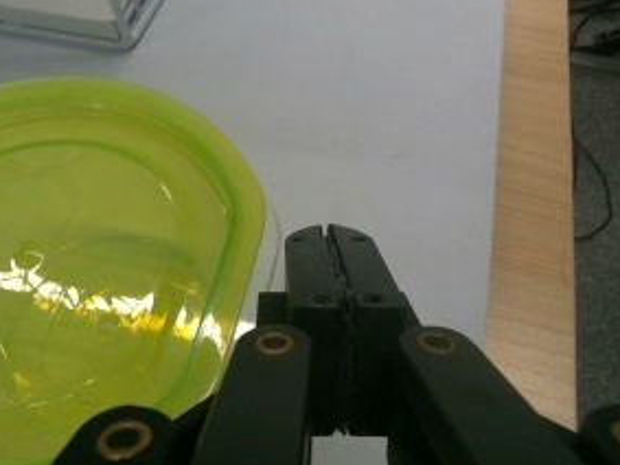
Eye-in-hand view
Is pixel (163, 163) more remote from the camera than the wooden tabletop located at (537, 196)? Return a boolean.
False

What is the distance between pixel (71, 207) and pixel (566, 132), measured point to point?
224 millimetres.

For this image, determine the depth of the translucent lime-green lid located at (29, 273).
164 millimetres.

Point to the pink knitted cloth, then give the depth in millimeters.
No pink knitted cloth in view.

